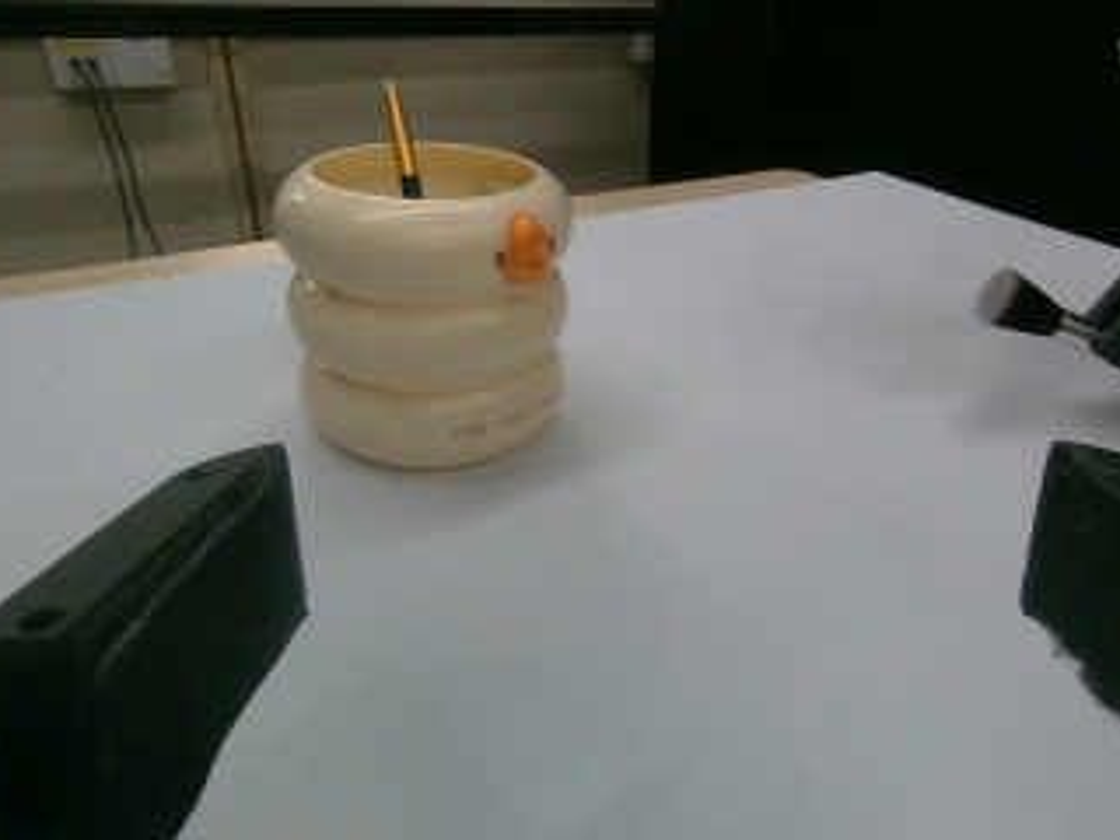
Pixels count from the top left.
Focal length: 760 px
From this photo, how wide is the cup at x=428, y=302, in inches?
Roughly 4 inches
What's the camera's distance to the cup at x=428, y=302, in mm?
Roughly 242 millimetres
